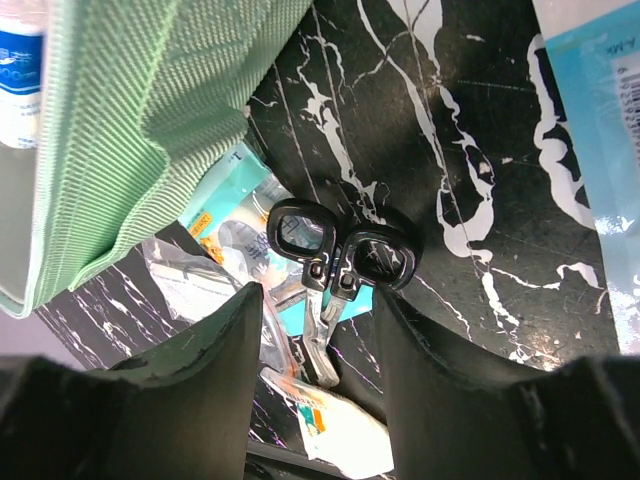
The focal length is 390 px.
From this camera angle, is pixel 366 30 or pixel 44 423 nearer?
pixel 44 423

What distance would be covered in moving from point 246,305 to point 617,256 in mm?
110

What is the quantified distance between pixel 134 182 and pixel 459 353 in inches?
4.35

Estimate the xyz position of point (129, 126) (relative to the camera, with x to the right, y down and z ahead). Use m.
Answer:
(-0.048, -0.029, 0.096)

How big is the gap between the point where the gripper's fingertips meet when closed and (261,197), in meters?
0.053

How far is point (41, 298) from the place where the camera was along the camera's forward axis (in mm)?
171

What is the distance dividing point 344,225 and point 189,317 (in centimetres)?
17.4

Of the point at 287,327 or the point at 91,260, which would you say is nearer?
the point at 91,260

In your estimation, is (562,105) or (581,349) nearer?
(562,105)

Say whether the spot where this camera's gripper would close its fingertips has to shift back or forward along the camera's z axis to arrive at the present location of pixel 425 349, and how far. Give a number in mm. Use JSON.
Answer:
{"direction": "back", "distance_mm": 65}

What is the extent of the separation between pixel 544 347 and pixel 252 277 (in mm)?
135

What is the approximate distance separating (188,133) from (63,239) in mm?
63

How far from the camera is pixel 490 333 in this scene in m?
0.159

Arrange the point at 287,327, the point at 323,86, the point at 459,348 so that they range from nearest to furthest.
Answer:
the point at 459,348
the point at 323,86
the point at 287,327

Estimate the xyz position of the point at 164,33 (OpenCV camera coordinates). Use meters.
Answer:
(-0.032, -0.042, 0.078)

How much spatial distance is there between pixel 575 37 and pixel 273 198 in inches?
4.61

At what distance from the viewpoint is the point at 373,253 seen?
0.168 metres

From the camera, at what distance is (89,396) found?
1.69 inches

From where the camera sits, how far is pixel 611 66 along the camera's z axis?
0.090m

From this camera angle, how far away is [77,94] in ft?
0.246

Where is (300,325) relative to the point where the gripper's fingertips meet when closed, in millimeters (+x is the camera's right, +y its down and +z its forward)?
(-11, 25, 67)

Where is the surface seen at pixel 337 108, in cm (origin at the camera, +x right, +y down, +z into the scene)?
(0.5, -4.8, 13.9)

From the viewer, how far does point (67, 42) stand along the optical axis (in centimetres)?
6.5

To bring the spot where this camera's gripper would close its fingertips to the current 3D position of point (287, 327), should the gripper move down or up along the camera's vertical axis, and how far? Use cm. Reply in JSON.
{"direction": "down", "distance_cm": 2.7}

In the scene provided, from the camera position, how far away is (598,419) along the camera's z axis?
34 mm

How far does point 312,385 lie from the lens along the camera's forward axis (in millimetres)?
247

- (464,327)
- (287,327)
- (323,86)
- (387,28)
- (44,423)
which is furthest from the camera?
(287,327)
